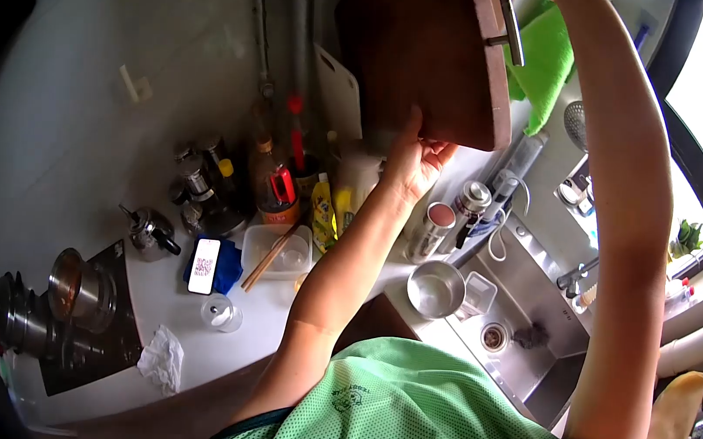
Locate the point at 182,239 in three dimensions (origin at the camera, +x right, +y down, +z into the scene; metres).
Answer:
(-0.490, 0.062, 0.666)

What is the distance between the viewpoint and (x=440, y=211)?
54.1 centimetres

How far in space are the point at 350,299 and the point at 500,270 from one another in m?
0.830

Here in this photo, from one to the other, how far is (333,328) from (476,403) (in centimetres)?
19.2

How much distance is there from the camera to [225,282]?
606 millimetres

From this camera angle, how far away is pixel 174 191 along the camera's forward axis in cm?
58.0

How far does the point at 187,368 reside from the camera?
489mm

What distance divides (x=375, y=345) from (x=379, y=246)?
24.9 centimetres

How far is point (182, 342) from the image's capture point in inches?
20.63

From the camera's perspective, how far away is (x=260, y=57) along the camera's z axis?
56.4 cm

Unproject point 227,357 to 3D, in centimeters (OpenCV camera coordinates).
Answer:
(-29.7, 32.4, 52.1)

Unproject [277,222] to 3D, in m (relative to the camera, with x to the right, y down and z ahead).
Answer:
(-0.181, 0.007, 0.635)

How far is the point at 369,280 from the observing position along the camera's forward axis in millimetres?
327

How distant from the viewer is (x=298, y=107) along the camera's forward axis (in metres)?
0.554

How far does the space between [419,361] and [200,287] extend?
0.524m

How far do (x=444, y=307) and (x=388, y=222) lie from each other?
42.1 centimetres

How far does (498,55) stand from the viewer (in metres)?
0.177

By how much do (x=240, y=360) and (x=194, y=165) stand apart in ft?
1.592
